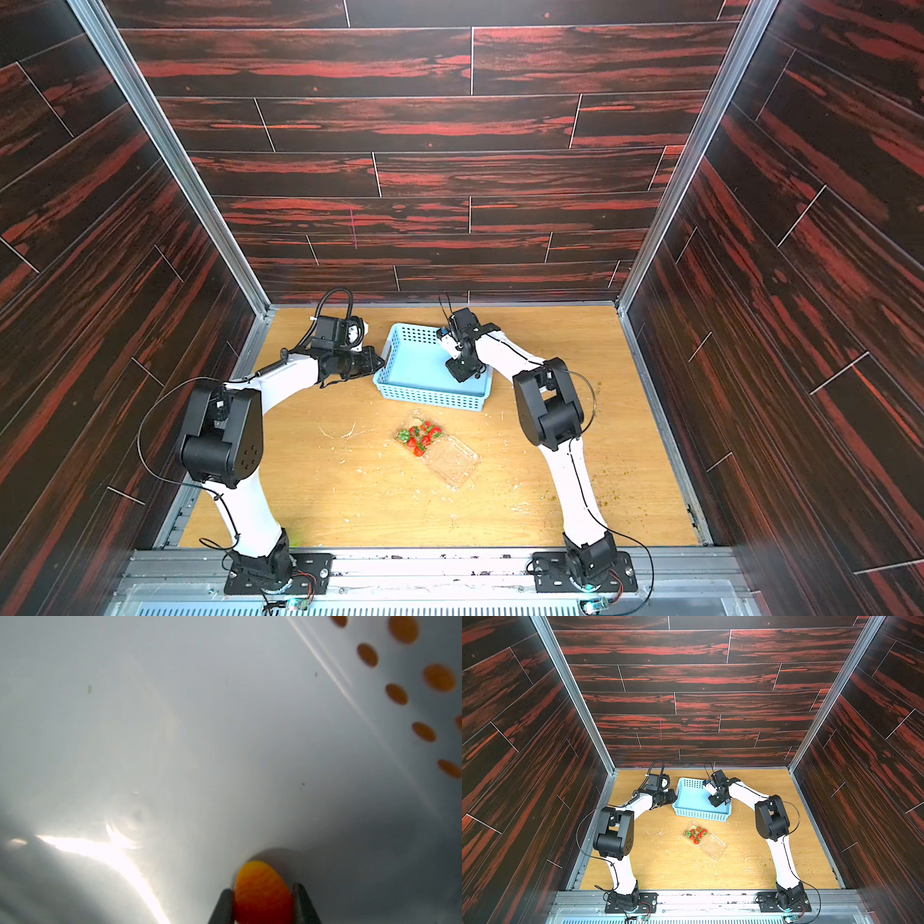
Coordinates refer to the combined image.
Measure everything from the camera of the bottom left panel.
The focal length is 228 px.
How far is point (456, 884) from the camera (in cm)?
10.0
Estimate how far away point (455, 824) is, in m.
0.096
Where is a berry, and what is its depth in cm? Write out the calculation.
Position in the image: (260, 908)
Edge pixels: (234, 897), (290, 892)
Size in the image = √((290 − 234)² + (897 − 892)²) = 56 px
Actual size ≈ 2.2 cm
Distance from the camera = focal length × actual size ÷ size in the image = 228 × 2.2 ÷ 56 = 9.0 cm
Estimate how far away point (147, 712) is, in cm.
8.9
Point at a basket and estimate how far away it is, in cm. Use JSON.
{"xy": [137, 708], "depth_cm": 8.9}
